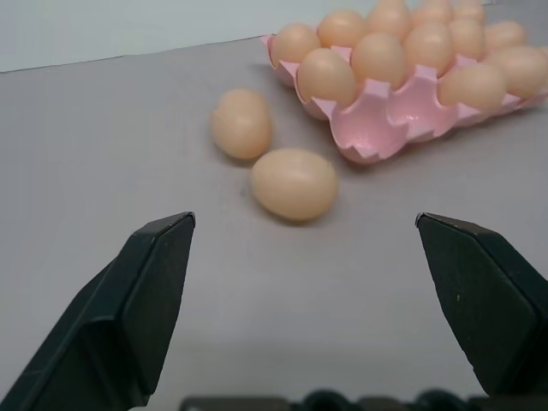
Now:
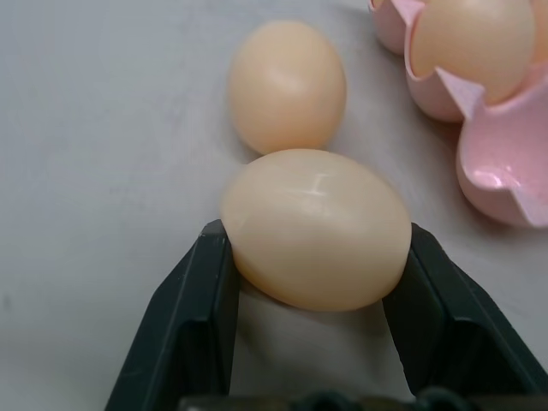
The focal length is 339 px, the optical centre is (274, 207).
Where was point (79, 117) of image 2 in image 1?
[129, 163]
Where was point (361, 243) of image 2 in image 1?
[294, 180]
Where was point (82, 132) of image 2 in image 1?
[135, 170]
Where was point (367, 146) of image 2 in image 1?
[289, 143]
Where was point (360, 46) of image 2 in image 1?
[271, 87]
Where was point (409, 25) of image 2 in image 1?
[294, 76]
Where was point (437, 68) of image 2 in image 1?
[311, 97]
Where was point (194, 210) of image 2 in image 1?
[211, 193]
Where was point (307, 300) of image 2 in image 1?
[279, 212]
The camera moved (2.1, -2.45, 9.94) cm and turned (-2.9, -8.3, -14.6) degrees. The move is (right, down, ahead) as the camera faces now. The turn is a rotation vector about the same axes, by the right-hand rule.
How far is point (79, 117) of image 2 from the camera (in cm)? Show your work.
In image 1: (129, 163)
Lens distortion: small
With the camera's turn undone = (129, 163) rotated by (2.9, 8.3, 14.6) degrees = (199, 120)
Shift in x = 199 - 79 = 120 px
Pixels from centre = 199 - 274 = -75 px
Depth = (focal length * move right - pixels from centre * move ahead) / shift = (339 * 2.1 - (-75) * 9.94) / 120 = (711.9 - (-745.5)) / 120 = 1457.4 / 120 = 12.1 cm
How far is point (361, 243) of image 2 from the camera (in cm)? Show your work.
In image 1: (294, 180)
Lens distortion: small
With the camera's turn undone = (294, 180) rotated by (2.9, 8.3, 14.6) degrees = (352, 174)
Shift in y = 174 - 243 = -69 px
Pixels from centre = 174 - 207 = -33 px
Depth = (focal length * move down - pixels from centre * move ahead) / shift = (339 * (-2.45) - (-33) * 9.94) / (-69) = (-830.55 - (-328.02)) / (-69) = -502.53 / (-69) = 7.3 cm
